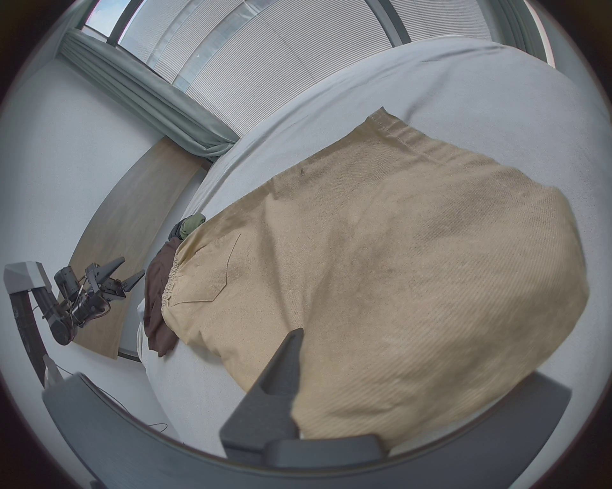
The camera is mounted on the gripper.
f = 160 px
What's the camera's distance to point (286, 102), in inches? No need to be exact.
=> 36 in
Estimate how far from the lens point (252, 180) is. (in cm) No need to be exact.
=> 36 cm
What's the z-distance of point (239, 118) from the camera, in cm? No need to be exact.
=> 100 cm
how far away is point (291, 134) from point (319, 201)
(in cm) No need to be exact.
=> 29 cm
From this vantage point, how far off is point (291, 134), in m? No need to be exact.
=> 0.37 m
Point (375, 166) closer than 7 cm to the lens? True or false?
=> false
